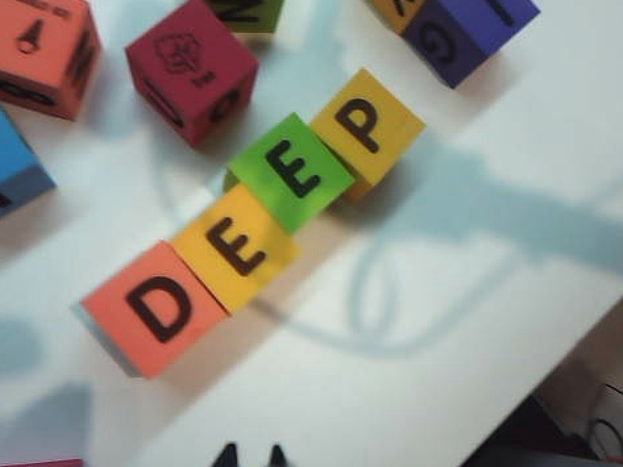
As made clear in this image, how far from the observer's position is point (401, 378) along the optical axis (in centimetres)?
36.8

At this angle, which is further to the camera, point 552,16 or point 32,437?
point 552,16

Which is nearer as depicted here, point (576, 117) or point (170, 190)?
point (170, 190)

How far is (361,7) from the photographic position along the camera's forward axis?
402mm

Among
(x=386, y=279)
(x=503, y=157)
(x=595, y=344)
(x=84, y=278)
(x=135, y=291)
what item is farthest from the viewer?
(x=595, y=344)

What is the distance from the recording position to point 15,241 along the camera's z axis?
335 millimetres

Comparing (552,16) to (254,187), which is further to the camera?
(552,16)

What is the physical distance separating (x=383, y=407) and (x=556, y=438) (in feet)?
2.640

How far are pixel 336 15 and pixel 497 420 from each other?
28.2cm

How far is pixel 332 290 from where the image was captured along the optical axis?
368mm

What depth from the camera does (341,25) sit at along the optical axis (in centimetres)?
39.7

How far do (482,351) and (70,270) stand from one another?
255 millimetres

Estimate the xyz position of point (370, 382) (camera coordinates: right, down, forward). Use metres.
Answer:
(0.036, 0.090, 0.364)

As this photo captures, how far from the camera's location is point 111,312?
11.49 inches

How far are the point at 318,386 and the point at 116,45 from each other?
0.785 ft

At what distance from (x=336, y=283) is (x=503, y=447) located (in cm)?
73.9

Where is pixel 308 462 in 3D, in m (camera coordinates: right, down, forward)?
(-0.002, 0.133, 0.349)

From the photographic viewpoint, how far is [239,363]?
350mm

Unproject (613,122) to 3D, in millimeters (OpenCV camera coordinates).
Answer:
(216, -79, 430)

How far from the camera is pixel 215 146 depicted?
0.367 m

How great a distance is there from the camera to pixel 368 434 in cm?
35.8

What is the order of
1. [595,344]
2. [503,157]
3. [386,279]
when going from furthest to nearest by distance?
[595,344]
[503,157]
[386,279]

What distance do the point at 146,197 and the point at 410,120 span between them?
0.160 m
